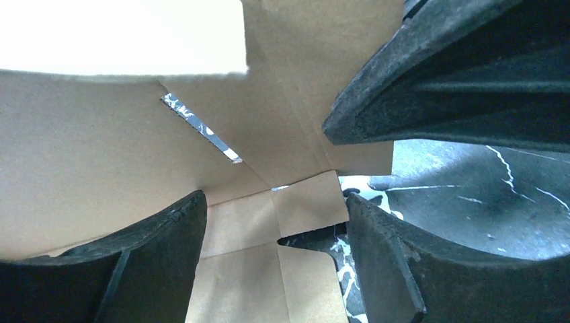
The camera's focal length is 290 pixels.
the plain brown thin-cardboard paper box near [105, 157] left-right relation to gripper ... left
